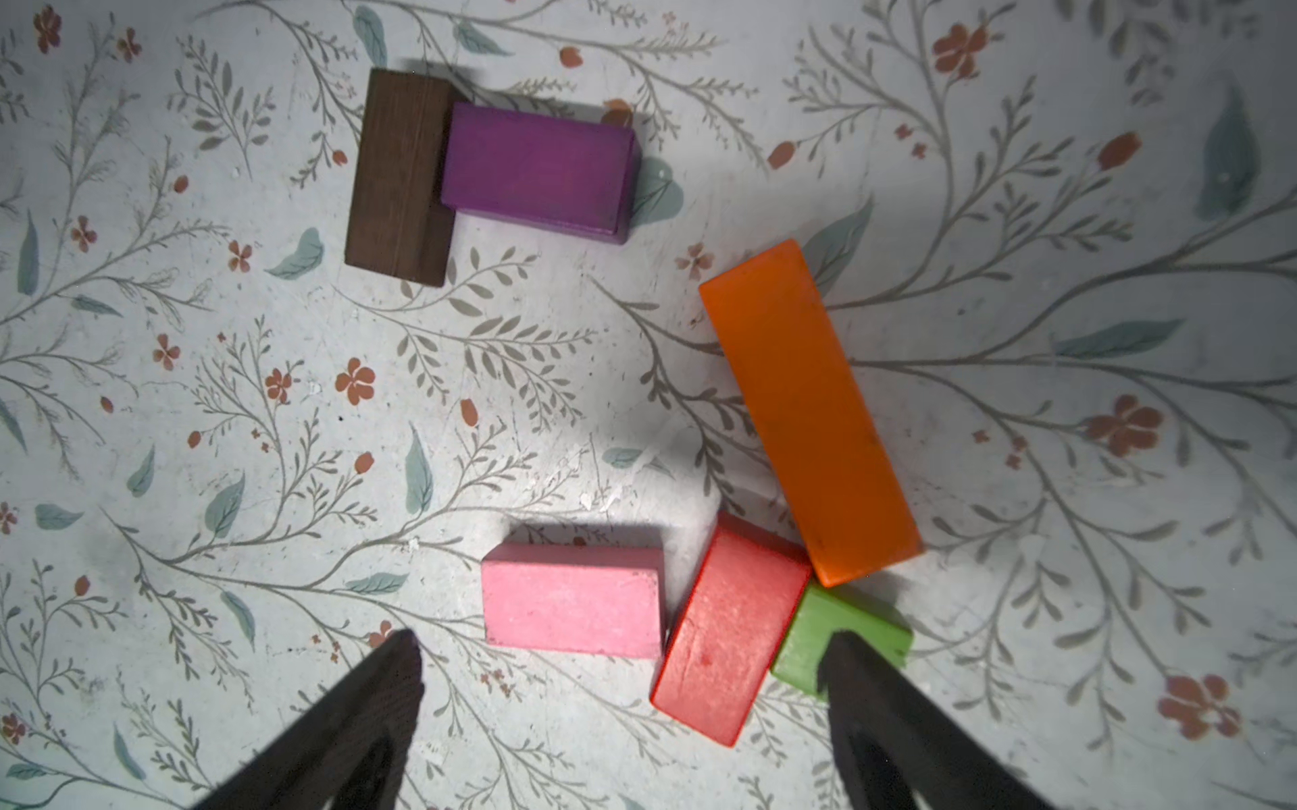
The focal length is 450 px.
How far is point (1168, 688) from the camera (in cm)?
12.7
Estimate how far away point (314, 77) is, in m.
0.167
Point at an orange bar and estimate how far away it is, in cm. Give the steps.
Location: (763, 302)
Edges: (746, 262), (875, 571)
Size in pixels = sqrt((875 - 746)^2 + (571 - 262)^2) = 335 px
Physical size: about 8.8 cm
Distance from the camera = focal length * physical size / size in pixels = 450 * 8.8 / 335 = 11.8 cm
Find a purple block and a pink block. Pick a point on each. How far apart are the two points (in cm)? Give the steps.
Purple block: pixel (533, 170), depth: about 13.8 cm
Pink block: pixel (565, 597), depth: about 14.7 cm
Gap in the image plane: about 12.5 cm
Depth gap = 14.7 - 13.8 = 0.9 cm
Total distance = sqrt(gap in the image plane^2 + depth gap^2) = sqrt(12.5^2 + 0.9^2) = 12.5 cm
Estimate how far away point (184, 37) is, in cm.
17.7
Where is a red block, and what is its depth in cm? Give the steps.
Location: (754, 575)
Edges: (685, 724), (770, 533)
Size in pixels = sqrt((770 - 685)^2 + (724 - 533)^2) = 209 px
Physical size: about 6.2 cm
Distance from the camera = focal length * physical size / size in pixels = 450 * 6.2 / 209 = 13.3 cm
